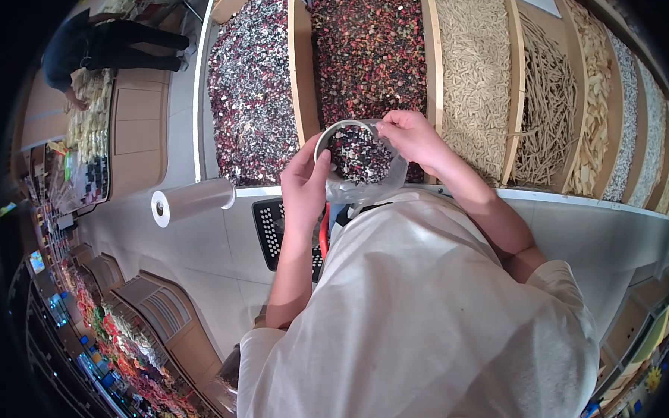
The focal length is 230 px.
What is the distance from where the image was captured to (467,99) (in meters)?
0.394

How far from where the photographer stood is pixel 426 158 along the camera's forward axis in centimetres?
31.3

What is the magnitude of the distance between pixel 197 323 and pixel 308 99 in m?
2.659

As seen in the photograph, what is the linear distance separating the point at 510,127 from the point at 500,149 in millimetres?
64

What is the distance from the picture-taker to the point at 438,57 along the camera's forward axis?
1.119ft

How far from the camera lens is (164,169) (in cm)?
168.4

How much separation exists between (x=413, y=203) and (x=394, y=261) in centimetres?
11.3

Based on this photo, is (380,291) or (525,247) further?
(525,247)

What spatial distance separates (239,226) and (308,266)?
1435 millimetres

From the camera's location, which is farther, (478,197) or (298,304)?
(298,304)

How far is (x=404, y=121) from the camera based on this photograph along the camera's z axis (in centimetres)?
33.8

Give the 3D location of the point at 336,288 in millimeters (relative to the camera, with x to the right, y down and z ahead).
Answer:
(2, 102, 281)

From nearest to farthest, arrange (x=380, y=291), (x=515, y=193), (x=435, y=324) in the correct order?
(x=435, y=324) → (x=380, y=291) → (x=515, y=193)

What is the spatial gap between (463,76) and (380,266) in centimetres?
42.4

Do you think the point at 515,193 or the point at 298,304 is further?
the point at 515,193

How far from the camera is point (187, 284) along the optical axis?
1934mm

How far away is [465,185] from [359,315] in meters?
0.241

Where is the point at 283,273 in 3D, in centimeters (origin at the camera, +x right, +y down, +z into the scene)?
(-8.8, 10.7, 36.9)

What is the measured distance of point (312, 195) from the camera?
33.8 cm

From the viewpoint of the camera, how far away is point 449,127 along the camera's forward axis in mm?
462

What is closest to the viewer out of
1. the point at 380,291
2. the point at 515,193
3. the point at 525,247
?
the point at 380,291

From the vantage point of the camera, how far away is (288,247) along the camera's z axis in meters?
0.358

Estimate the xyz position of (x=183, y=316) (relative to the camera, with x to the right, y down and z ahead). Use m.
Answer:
(-1.686, 1.136, 1.903)
